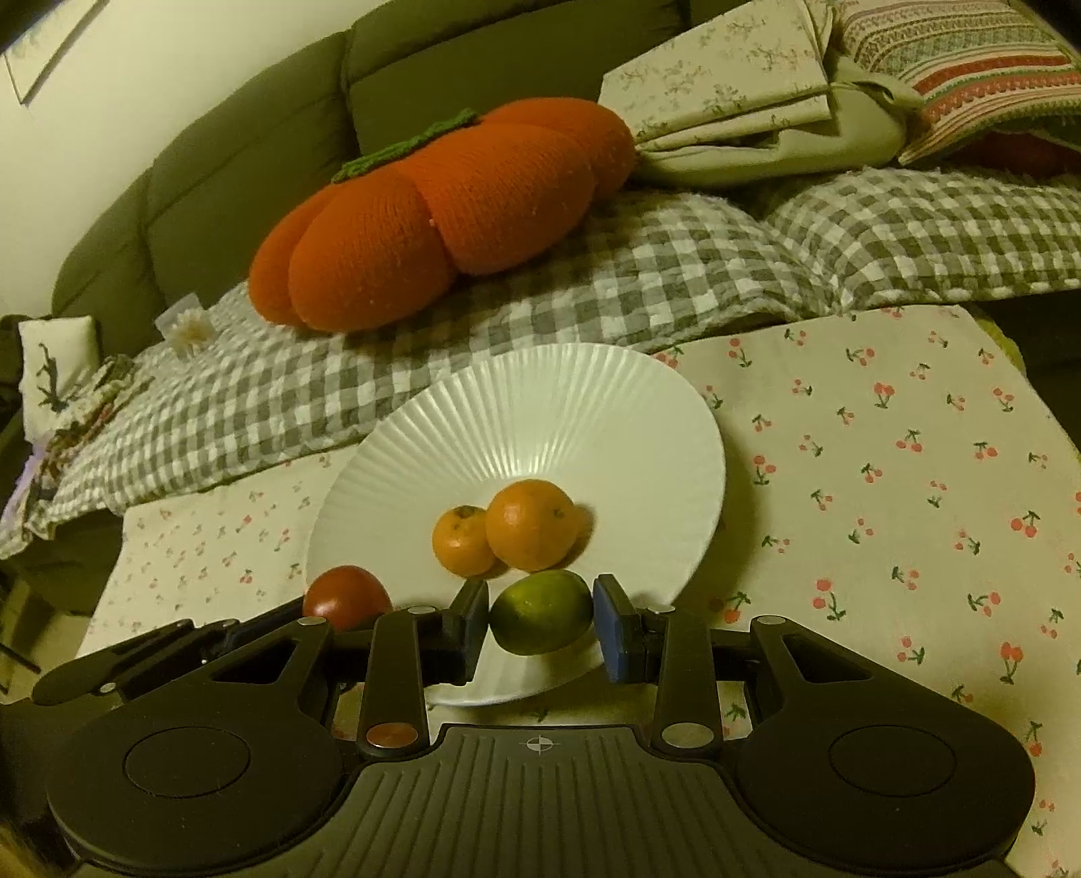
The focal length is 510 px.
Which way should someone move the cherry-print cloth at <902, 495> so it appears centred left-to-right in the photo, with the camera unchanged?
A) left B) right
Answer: A
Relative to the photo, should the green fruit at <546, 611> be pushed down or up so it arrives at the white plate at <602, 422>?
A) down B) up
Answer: B
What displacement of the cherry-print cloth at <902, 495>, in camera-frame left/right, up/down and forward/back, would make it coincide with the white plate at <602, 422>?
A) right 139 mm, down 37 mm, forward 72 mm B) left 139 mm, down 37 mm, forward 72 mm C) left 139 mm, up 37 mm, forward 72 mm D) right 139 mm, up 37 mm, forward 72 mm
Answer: C
